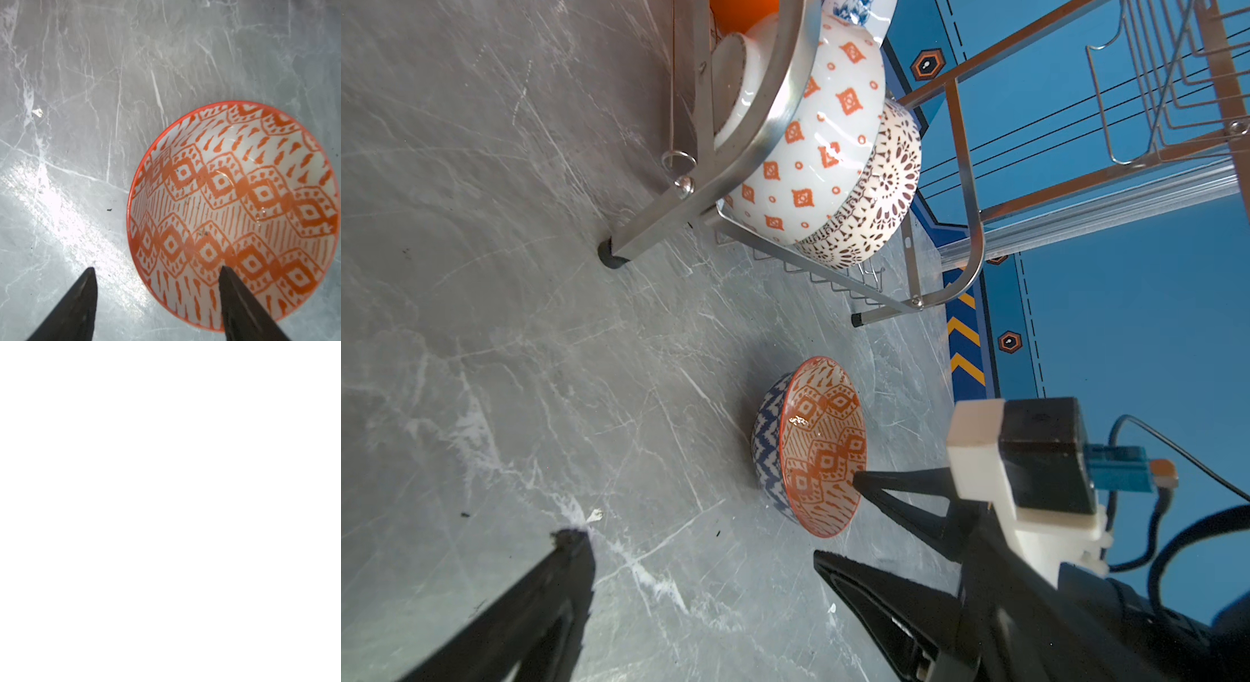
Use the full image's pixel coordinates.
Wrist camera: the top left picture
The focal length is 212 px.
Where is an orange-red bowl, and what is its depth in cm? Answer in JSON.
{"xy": [232, 215], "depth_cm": 15.7}
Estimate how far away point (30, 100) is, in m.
0.161
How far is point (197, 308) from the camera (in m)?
0.123
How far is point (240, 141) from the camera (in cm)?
14.5
